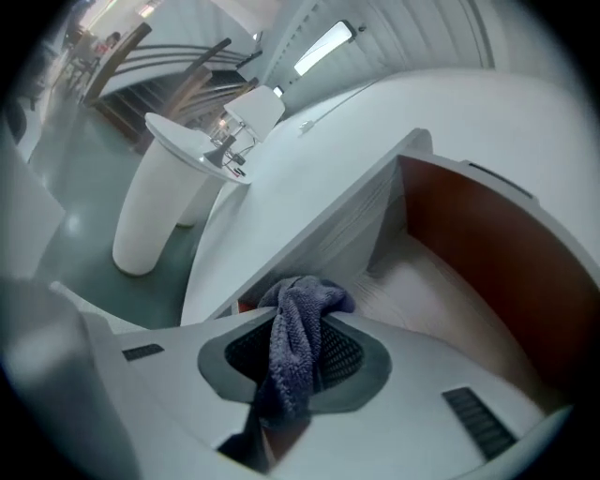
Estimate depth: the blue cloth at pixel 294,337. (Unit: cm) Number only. 8.1
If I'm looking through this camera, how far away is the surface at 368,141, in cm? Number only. 38.2
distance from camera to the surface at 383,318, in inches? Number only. 6.1
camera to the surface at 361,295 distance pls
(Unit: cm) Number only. 18.8
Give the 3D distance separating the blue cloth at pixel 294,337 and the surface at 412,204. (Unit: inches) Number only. 6.8
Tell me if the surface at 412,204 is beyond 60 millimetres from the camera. yep
